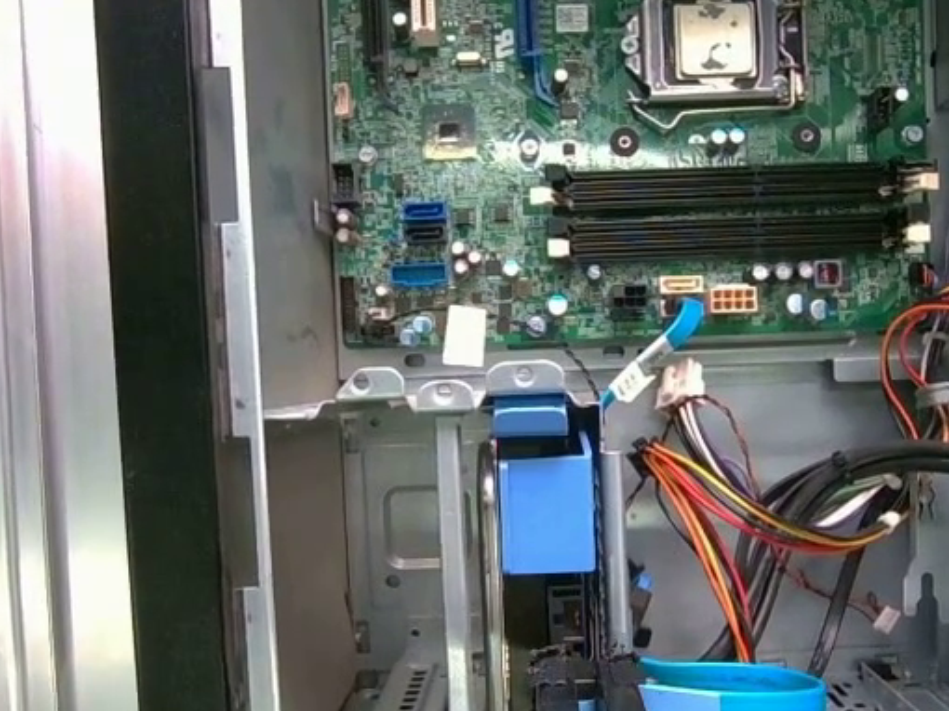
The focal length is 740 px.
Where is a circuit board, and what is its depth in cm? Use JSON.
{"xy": [492, 86], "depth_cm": 30.6}
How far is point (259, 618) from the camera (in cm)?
15.8
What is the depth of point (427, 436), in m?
0.326
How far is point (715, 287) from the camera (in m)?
0.303
